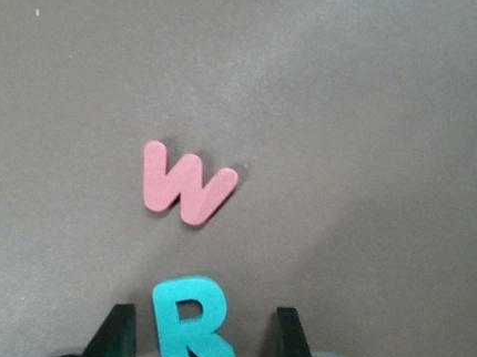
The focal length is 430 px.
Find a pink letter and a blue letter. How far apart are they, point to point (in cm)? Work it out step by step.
Pink letter: at (182, 182), depth ≈ 15.4 cm
Blue letter: at (180, 335), depth ≈ 15.1 cm
Gap across the image ≈ 5.4 cm
Depth gap = 15.4 − 15.1 = 0.3 cm
Straight-line distance = √(gap across the image² + depth gap²) = √(5.4² + 0.3²) = 5.4 cm
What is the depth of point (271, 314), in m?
0.16
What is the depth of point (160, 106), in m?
0.16
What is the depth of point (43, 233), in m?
0.16
